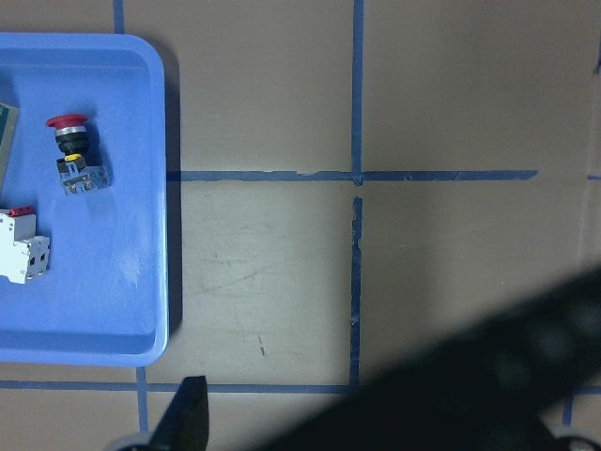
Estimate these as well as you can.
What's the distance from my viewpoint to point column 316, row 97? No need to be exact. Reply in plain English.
Somewhere near 440 mm.
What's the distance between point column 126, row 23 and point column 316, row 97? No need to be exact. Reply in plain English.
I get 203 mm.
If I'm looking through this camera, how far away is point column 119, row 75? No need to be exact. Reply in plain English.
I'd say 437 mm.
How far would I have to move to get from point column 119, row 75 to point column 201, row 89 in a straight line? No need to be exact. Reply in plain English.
Close to 83 mm.
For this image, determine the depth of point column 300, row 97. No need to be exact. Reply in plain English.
Approximately 440 mm.
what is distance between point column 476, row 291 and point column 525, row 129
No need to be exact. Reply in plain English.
175 mm or so.
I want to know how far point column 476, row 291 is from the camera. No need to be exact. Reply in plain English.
The camera is 468 mm from point column 476, row 291.
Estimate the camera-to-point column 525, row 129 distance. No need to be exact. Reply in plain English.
It's roughly 441 mm from the lens.
